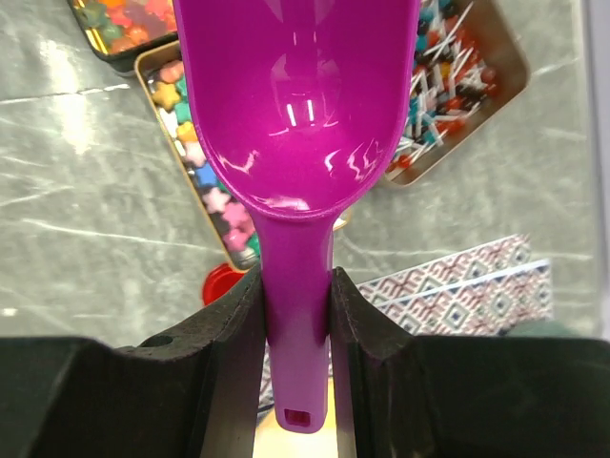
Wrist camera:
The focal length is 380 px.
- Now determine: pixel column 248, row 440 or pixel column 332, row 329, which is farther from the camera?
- pixel column 332, row 329
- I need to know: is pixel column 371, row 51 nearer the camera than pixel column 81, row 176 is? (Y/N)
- Y
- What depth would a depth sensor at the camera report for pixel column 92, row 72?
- 31.9 cm
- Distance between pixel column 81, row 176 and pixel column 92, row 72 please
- 8.9 cm
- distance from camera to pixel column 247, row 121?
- 11.7 cm
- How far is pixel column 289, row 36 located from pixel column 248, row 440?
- 11.8 cm
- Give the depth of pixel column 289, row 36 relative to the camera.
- 11.3 cm
